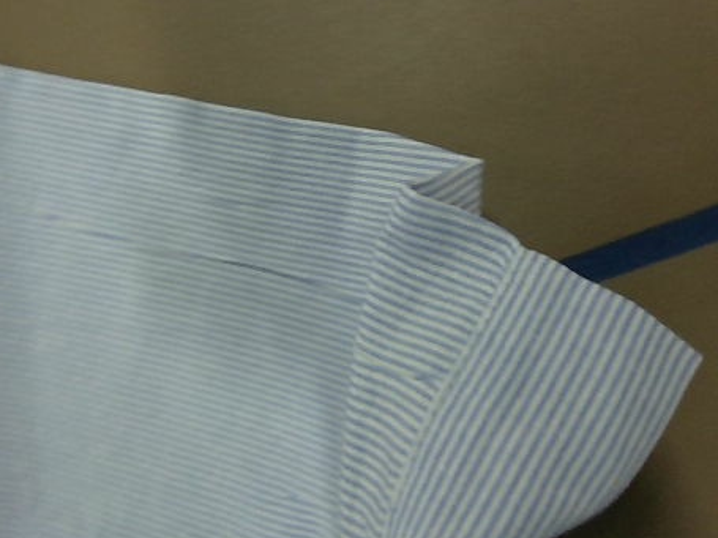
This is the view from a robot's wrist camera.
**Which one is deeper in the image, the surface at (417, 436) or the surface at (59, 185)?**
The surface at (59, 185), by depth.

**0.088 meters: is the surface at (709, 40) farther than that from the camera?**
Yes.

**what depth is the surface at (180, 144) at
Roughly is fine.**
0.24 meters, roughly.

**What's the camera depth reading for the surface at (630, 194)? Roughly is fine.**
0.22 meters from the camera.

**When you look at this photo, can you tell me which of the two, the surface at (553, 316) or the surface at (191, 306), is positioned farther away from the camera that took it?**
The surface at (191, 306) is the farther one.

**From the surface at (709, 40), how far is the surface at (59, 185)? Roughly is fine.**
0.22 meters

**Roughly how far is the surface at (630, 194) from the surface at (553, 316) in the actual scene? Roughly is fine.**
It's about 0.06 meters.

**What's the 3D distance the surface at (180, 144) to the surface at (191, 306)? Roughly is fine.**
0.05 meters or so.

